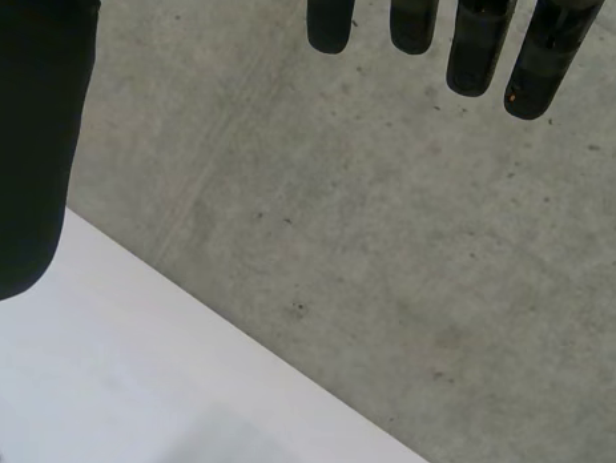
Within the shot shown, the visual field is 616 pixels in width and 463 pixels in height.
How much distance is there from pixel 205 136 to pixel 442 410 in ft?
1.598

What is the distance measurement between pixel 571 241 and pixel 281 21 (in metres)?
0.454

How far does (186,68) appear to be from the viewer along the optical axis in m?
0.713

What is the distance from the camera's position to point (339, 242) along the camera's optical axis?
27.36 inches

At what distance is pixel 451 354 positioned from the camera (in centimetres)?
68.0

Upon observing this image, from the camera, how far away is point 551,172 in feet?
2.050

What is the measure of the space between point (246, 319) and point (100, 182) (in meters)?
0.293

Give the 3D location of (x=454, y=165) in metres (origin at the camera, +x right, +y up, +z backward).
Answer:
(0.182, 0.082, -0.650)

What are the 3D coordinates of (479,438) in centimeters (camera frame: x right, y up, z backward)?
(22.6, -27.3, -68.5)

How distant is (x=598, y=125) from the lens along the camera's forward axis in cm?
60.6

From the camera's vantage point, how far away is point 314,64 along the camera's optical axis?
26.50 inches

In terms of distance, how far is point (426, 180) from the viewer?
660 mm

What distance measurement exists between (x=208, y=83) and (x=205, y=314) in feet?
1.029

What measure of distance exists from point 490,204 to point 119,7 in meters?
0.565

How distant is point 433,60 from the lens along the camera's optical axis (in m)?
0.640

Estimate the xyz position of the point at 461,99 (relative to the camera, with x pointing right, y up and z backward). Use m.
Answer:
(0.187, 0.161, -0.638)

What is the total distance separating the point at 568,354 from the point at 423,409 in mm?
196

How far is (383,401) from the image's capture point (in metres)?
0.709
